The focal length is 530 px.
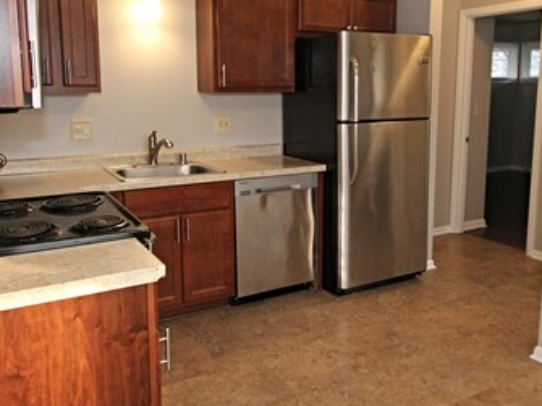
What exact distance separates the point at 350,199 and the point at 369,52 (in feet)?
3.11

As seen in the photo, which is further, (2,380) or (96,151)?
(96,151)

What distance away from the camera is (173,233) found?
10.2ft

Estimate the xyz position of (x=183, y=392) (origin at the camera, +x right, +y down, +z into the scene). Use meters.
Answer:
(-0.39, 0.86, 2.54)

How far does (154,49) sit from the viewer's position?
3460 mm

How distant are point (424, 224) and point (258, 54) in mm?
1671

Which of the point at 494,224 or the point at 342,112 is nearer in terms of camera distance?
the point at 342,112

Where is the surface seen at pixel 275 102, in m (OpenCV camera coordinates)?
(0.04, -0.75, 3.94)

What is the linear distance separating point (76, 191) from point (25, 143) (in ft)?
2.30

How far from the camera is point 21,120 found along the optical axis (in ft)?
10.4

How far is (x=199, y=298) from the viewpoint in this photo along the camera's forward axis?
327 centimetres

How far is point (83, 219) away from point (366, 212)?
6.44 feet

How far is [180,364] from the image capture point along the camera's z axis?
2.77 metres

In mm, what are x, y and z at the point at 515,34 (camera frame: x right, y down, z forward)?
(3691, -2539, 7640)

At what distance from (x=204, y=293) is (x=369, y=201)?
121 centimetres

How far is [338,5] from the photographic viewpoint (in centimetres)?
366

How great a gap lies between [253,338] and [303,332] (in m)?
0.29

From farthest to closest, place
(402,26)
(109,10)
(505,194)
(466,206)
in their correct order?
(505,194) → (466,206) → (402,26) → (109,10)

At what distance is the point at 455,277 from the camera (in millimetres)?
3870

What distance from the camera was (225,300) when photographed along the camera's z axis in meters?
3.43

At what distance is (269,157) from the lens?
3.84m

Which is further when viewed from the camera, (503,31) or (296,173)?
(503,31)

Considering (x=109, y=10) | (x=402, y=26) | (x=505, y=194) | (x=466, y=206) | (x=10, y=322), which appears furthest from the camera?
(x=505, y=194)
